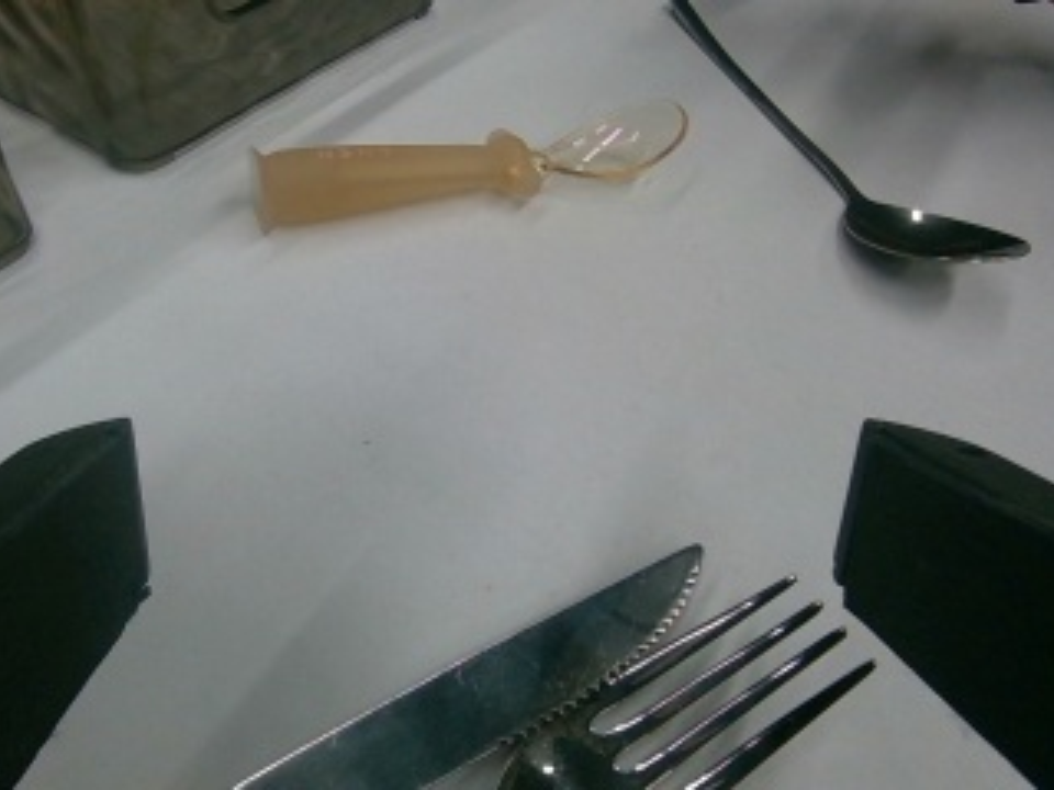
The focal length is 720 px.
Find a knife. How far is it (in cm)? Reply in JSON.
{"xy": [446, 722], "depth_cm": 11.7}
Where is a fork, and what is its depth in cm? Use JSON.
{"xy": [571, 752], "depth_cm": 11.5}
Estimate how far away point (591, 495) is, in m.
0.150
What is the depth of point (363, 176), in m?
0.190
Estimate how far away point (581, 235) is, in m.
0.202
